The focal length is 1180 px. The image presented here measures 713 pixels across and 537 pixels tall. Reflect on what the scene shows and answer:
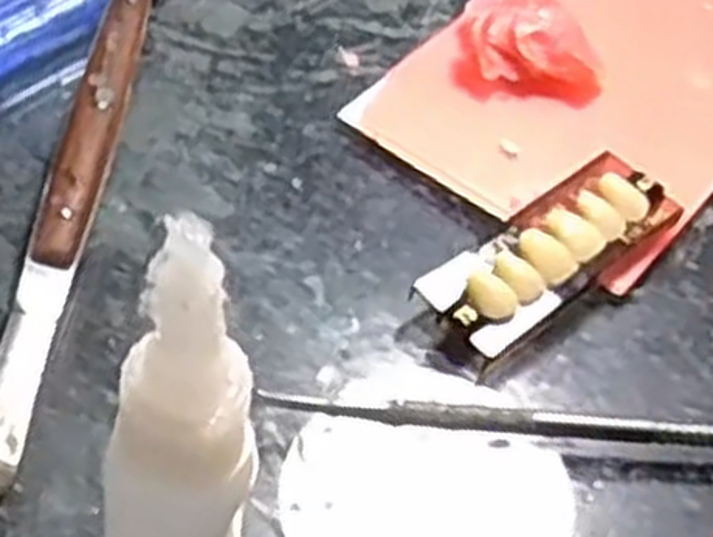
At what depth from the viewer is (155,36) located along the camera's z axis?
0.947 feet

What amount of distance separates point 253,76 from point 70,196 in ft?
0.22

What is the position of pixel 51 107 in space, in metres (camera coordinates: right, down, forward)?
(-0.069, -0.037, 0.264)

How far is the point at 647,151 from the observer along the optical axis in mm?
284

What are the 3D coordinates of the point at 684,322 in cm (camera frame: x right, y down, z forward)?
(6.7, 1.1, 25.3)

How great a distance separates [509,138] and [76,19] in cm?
10.5

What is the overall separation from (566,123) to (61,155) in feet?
0.39

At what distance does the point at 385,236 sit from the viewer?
25.5 centimetres

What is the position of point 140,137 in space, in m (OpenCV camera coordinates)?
(-0.049, -0.030, 0.267)

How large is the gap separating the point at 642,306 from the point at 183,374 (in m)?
0.14

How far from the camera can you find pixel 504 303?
0.778ft

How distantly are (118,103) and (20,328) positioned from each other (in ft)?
0.19

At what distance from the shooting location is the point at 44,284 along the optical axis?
0.743 feet

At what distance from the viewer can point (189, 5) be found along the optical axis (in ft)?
0.97

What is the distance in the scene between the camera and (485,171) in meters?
0.27

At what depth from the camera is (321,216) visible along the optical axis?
25.8 cm

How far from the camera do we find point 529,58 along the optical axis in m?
0.28
